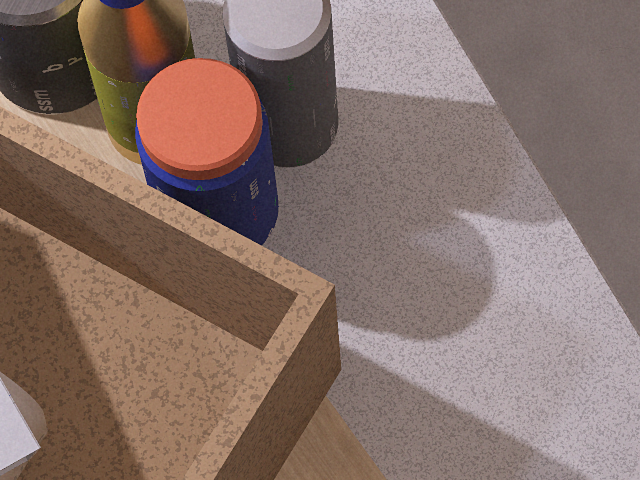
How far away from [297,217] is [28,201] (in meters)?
0.14

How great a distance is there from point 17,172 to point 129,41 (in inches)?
3.68

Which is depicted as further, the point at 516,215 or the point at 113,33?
the point at 516,215

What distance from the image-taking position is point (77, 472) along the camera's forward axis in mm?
1153

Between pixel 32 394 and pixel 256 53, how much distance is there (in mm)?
218

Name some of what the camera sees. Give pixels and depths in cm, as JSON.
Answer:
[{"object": "jar", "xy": [210, 145], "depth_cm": 108.9}]

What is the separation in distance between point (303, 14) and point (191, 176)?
96 mm

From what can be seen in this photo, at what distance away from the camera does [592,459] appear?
1150 mm

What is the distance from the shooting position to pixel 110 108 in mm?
1168

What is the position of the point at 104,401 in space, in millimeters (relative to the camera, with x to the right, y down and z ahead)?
(-111, 83, 1167)

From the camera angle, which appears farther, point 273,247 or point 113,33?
point 273,247

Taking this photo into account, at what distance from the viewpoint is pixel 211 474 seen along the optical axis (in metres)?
1.03

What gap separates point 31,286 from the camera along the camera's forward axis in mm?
1193

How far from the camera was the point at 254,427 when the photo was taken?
3.452 ft

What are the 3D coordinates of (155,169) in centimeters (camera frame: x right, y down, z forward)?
(-8.0, -3.4, 110.5)

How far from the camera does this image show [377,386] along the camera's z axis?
1.17m

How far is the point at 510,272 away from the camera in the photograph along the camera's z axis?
3.906ft
